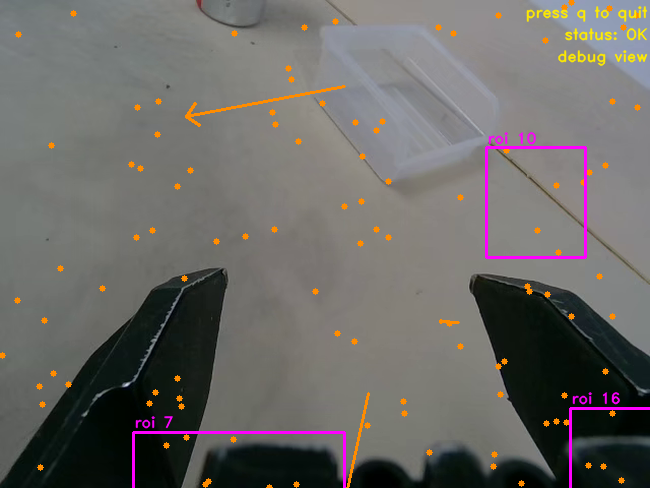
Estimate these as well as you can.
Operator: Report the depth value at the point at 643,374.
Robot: about 5.9cm
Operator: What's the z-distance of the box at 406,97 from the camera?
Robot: about 31.1cm
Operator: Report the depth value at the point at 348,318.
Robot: about 18.4cm
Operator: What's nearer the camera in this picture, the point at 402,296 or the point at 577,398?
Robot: the point at 577,398
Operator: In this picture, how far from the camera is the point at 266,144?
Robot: about 23.7cm
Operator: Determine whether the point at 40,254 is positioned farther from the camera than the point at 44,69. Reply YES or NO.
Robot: NO
